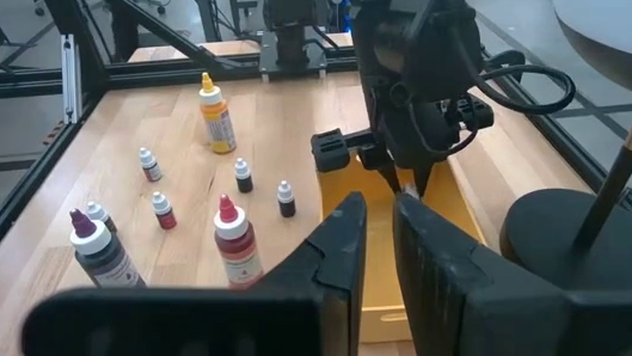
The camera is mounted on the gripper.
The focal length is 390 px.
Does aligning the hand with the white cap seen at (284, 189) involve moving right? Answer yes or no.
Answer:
no
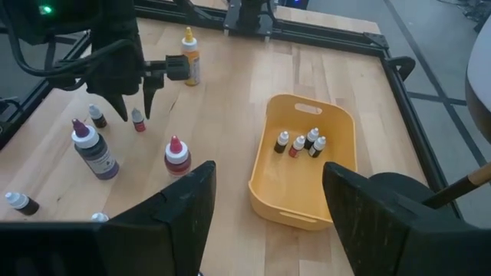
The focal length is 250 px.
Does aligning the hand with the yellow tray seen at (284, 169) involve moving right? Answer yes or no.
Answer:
yes
